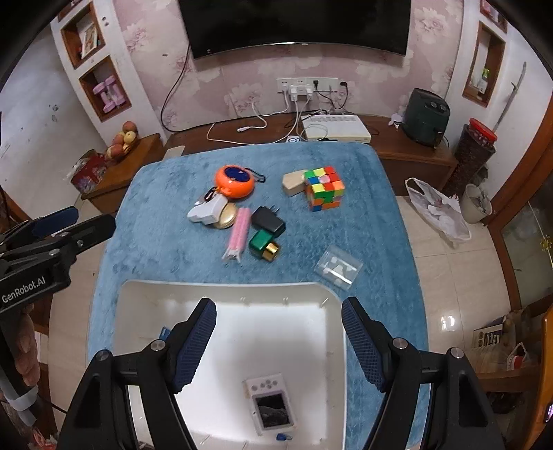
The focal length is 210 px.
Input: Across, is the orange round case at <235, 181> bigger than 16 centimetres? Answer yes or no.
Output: No
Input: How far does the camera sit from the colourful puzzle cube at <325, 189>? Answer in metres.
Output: About 0.335 metres
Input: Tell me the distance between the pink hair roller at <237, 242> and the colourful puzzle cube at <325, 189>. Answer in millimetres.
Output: About 167 millimetres
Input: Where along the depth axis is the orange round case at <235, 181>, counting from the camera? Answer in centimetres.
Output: About 36.5 centimetres
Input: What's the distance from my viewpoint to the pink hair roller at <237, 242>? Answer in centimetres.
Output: About 34.1 centimetres
